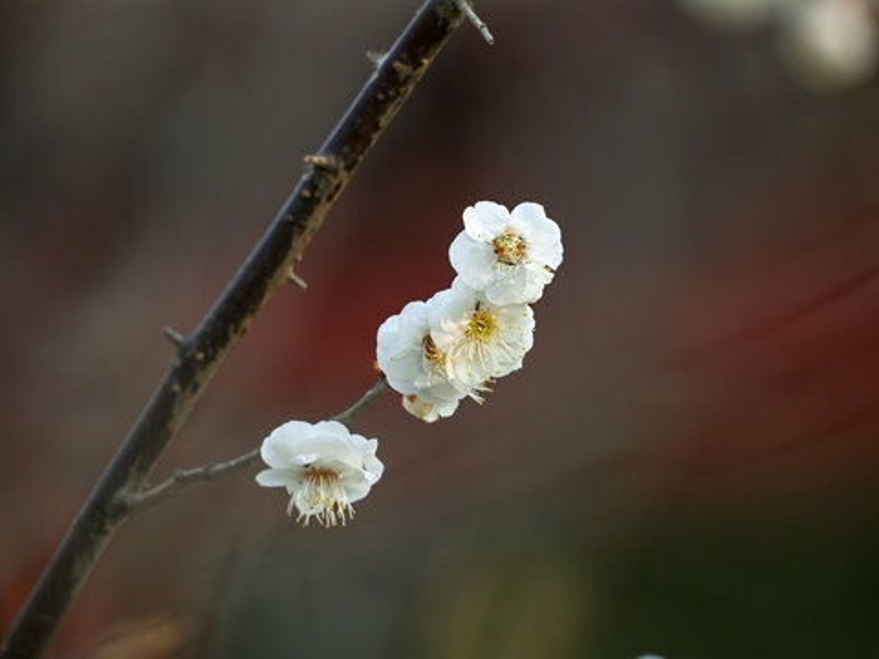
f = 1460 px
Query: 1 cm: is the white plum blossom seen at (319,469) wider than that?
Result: Yep.
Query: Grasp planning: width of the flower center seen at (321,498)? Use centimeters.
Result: 1.2 cm.
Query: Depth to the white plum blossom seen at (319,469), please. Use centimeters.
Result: 29.3 cm.
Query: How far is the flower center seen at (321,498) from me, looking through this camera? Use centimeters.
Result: 29.4 cm.
